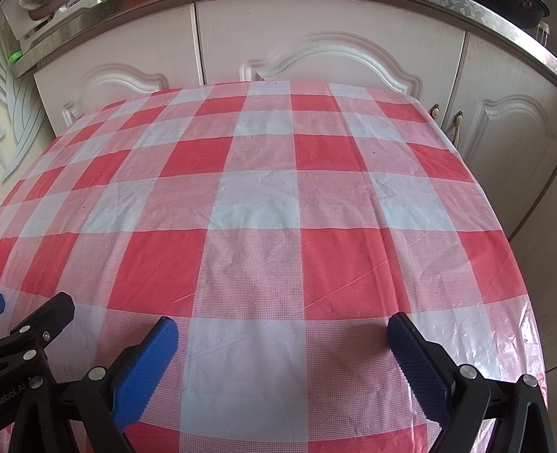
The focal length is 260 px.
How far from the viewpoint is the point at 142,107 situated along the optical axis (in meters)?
0.32

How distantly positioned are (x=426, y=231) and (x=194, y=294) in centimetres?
14.7

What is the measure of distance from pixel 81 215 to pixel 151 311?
0.410 ft

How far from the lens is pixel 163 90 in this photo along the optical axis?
35.6 centimetres

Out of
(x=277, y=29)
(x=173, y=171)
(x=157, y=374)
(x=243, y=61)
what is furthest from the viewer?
(x=243, y=61)

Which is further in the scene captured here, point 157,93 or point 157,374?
point 157,93

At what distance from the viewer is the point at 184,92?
0.34m

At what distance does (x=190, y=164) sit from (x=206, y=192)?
0.144 ft

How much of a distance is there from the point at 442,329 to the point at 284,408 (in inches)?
3.51

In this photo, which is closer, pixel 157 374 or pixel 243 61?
pixel 157 374

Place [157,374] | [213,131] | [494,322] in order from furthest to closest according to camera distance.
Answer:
[213,131]
[494,322]
[157,374]

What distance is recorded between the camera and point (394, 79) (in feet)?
1.08

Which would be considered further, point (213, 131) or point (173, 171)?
point (213, 131)

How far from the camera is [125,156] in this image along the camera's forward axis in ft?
0.73

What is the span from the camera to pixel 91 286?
5.03 inches

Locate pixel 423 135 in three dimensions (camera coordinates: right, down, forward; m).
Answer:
(0.159, -0.104, 0.238)

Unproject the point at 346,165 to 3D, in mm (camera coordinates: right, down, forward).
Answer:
(53, -49, 194)

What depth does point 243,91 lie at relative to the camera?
0.31 metres

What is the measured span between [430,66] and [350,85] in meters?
0.14

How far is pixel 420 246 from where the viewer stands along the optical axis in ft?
0.46

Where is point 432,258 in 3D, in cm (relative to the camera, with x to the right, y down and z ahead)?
(9.4, 1.8, 13.5)

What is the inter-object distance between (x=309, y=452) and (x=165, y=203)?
0.17m

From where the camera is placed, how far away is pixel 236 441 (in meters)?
0.08
